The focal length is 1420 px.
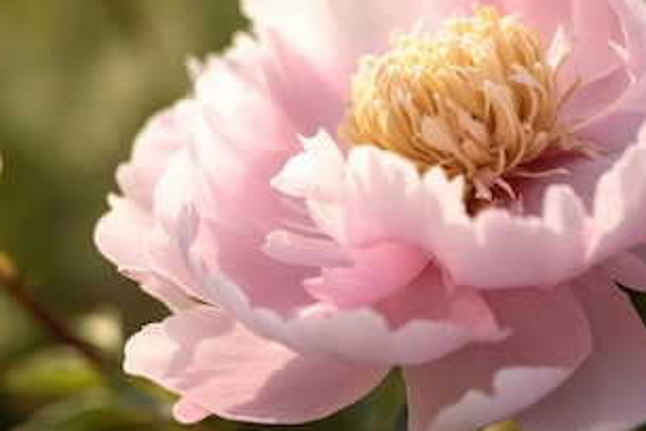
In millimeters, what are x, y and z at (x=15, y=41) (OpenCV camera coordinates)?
(-238, -135, 1108)

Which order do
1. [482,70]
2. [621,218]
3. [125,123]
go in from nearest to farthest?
[621,218], [482,70], [125,123]

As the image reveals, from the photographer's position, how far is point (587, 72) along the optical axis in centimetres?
34

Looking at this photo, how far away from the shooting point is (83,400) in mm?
450

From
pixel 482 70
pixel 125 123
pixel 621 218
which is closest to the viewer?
pixel 621 218

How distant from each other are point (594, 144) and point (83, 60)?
2.78 ft

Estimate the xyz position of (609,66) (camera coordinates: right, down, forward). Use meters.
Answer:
(0.07, -0.03, 0.33)

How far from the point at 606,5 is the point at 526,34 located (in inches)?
0.8

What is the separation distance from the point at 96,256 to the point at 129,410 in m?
0.55

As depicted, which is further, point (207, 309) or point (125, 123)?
point (125, 123)

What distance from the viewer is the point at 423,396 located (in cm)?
27

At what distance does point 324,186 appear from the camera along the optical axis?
0.28 metres

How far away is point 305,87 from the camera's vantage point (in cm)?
36

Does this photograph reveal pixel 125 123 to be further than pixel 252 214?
Yes

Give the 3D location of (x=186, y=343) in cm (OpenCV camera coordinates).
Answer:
(-3, 3, 28)

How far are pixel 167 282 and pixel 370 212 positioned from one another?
50 mm

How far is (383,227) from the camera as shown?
0.27 metres

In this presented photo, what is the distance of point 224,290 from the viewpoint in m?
0.26

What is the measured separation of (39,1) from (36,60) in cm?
9

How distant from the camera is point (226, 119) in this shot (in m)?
0.33

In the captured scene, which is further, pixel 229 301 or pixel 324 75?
pixel 324 75

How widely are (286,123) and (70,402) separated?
161 millimetres

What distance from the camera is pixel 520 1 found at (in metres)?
0.35
